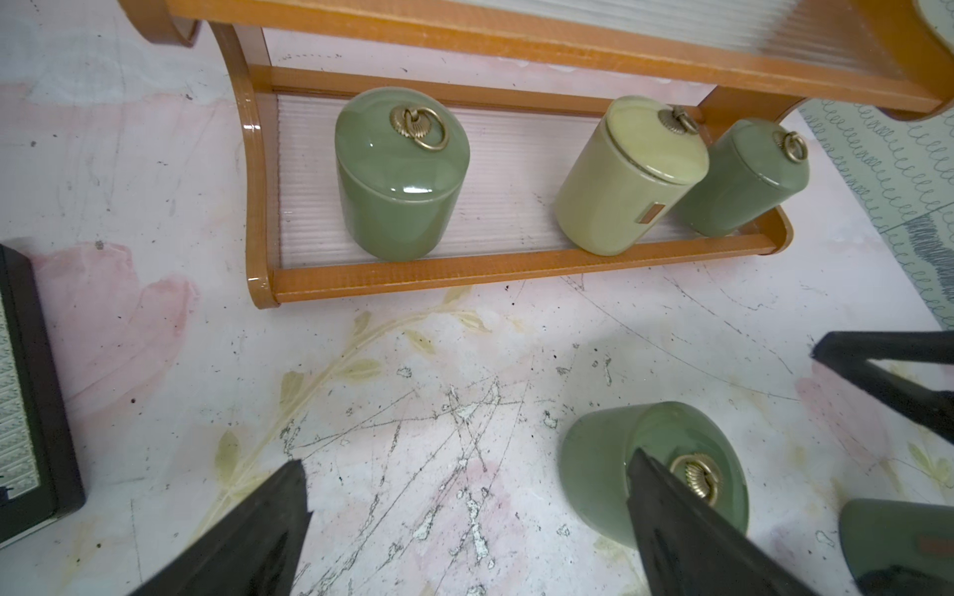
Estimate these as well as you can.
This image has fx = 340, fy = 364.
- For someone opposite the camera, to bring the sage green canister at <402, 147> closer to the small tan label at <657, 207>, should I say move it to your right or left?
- left
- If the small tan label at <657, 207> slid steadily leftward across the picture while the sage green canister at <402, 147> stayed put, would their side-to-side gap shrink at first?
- yes
